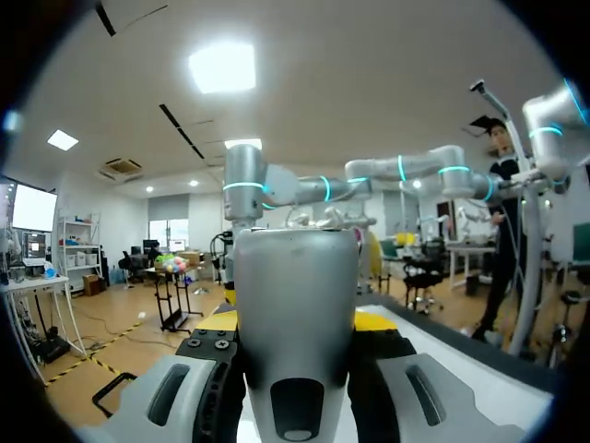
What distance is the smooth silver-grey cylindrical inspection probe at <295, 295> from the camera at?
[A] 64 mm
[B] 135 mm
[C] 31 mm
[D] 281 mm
[A]
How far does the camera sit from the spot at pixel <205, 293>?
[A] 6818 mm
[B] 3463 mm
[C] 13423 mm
[B]
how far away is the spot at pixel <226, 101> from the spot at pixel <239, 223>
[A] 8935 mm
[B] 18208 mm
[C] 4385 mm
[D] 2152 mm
[D]
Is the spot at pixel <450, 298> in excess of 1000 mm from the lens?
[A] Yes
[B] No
[A]
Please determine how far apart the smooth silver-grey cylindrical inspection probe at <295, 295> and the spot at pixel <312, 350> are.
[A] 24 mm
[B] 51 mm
[A]
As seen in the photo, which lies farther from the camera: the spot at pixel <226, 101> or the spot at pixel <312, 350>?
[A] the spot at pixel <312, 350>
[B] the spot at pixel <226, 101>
[B]
